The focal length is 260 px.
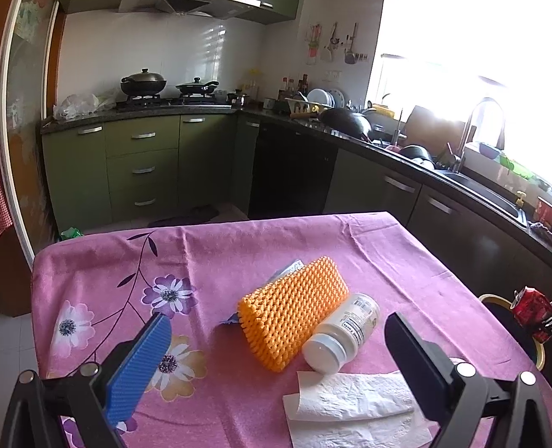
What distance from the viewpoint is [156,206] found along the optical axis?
157.2 cm

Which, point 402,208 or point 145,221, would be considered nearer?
point 402,208

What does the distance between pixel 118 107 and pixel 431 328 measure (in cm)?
186.0

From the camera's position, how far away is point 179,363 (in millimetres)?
192

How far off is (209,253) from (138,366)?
0.830ft

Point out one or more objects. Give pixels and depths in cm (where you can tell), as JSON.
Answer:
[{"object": "orange foam net sleeve", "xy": [292, 311]}, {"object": "white bottle", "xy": [341, 333], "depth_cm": 19.8}]

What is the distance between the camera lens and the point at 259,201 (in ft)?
5.207

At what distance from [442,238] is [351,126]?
623mm

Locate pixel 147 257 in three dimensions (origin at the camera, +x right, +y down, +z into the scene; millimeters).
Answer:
(-159, 39, 291)

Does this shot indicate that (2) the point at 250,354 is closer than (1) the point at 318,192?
Yes

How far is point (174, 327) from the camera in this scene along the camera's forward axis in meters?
0.225

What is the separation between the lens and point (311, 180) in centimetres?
120.7

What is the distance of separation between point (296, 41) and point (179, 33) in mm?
905

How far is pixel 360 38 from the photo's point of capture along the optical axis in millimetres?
1323

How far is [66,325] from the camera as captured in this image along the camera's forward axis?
7.39 inches

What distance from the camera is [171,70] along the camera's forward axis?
63.04 inches

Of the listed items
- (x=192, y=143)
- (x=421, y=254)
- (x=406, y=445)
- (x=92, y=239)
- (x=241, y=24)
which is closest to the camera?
(x=406, y=445)

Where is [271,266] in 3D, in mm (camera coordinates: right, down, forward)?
(-5, 54, 333)
